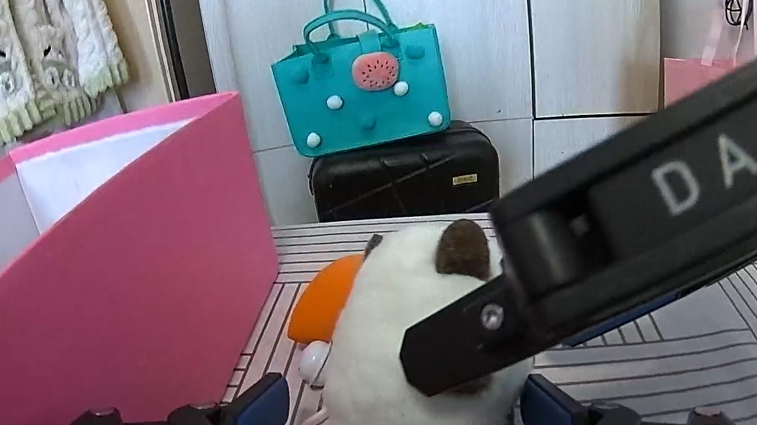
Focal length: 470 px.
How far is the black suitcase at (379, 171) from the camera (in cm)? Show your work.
Real size ≈ 35.3 cm
Edge pixels: (309, 176), (498, 164)
Apparent size = √((498 - 309)² + (176 - 164)²) = 189 px
Depth = focal length × real size / apparent size = 470 × 35.3 / 189 = 87.8 cm
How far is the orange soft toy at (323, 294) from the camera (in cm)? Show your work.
Real size ≈ 4.1 cm
Edge pixels: (304, 343), (338, 259)
Apparent size = √((338 - 304)² + (343 - 259)²) = 91 px
Depth = focal length × real size / apparent size = 470 × 4.1 / 91 = 21.2 cm
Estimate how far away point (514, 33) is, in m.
0.898
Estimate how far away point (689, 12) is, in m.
0.761
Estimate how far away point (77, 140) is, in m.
0.237
